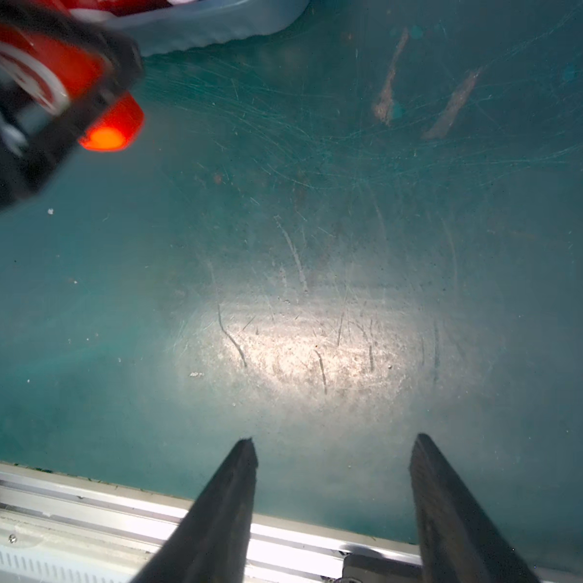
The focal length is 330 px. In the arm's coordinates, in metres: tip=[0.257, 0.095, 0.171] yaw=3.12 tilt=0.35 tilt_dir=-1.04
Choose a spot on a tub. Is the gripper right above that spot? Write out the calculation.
Tub: at (211, 25)
Where the gripper would land: (370, 313)
Error right in the image ~ -0.097 m
Error up in the image ~ 0.174 m
Image right, in the arm's axes = (cos(yaw), sin(yaw)) = (cos(3.12), sin(3.12)) = (-1.000, 0.022)
Image up, in the arm's axes = (-sin(yaw), cos(yaw)) = (-0.022, -1.000)
Move = error right * image right + error up * image up = -0.097 * (-1.000, 0.022) + 0.174 * (-0.022, -1.000) = (0.093, -0.176) m
Goal = tip + move = (0.257, 0.095) + (0.093, -0.176) = (0.350, -0.081) m
Distance to move = sqrt(0.093**2 + (-0.176)**2) = 0.199 m
Lined up (within 0.02 m)? 0.199 >= 0.02, so no
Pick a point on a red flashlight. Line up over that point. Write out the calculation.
Red flashlight: at (111, 129)
Where the gripper would land: (370, 313)
Error right in the image ~ -0.120 m
Error up in the image ~ 0.105 m
Image right, in the arm's axes = (cos(yaw), sin(yaw)) = (cos(3.12), sin(3.12)) = (-1.000, 0.022)
Image up, in the arm's axes = (-sin(yaw), cos(yaw)) = (-0.022, -1.000)
Move = error right * image right + error up * image up = -0.120 * (-1.000, 0.022) + 0.105 * (-0.022, -1.000) = (0.118, -0.108) m
Goal = tip + move = (0.257, 0.095) + (0.118, -0.108) = (0.375, -0.013) m
Distance to move = sqrt(0.118**2 + (-0.108)**2) = 0.160 m
Lined up to begin with (within 0.02 m)? 0.160 >= 0.02, so no
